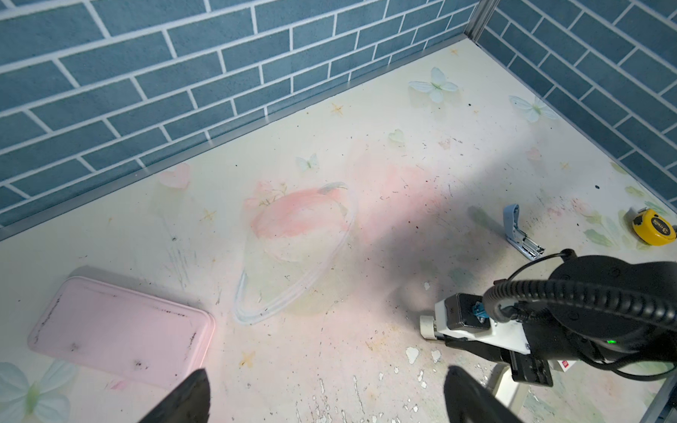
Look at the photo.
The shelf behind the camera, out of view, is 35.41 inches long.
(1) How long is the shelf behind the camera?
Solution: 35.41 inches
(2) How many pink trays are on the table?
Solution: There is one pink tray on the table.
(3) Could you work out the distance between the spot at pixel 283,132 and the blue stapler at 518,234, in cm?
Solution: 46.2 centimetres
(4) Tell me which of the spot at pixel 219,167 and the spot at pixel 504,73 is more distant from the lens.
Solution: the spot at pixel 504,73
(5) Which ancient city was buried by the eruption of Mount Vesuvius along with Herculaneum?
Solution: Pompeii
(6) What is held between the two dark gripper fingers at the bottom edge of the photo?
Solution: Nothing is visible between those two fingers.
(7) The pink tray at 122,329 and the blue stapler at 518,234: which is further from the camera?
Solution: the blue stapler
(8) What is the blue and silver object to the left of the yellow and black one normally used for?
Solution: Stapling papers together
